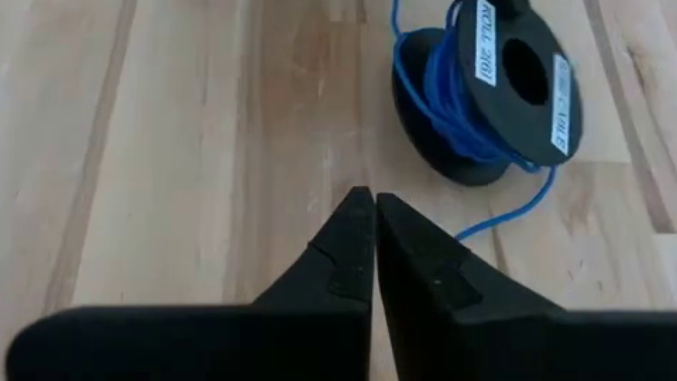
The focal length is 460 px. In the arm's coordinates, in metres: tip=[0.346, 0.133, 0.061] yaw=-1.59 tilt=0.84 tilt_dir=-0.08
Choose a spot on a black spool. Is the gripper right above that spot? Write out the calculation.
Black spool: pixel (514, 105)
Where the gripper would land: (348, 264)
Gap right in the picture ≈ 0.056 m
Gap up in the picture ≈ 0.049 m
Picture right, in the arm's axes = (cos(yaw), sin(yaw)) = (cos(-1.59), sin(-1.59)) = (-0.019, -1.000)
Picture up, in the arm's axes = (-sin(yaw), cos(yaw)) = (1.000, -0.019)
Move = gap right × picture right + gap up × picture up = 0.056 × (-0.019, -1.000) + 0.049 × (1.000, -0.019) = (0.048, -0.057) m
New position = tip + move = (0.346, 0.133) + (0.048, -0.057) = (0.394, 0.076) m
Length of the move = √(0.048² + (-0.057)²) = 0.075 m
Lined up (within 0.02 m)? 0.075 ≥ 0.02, so no
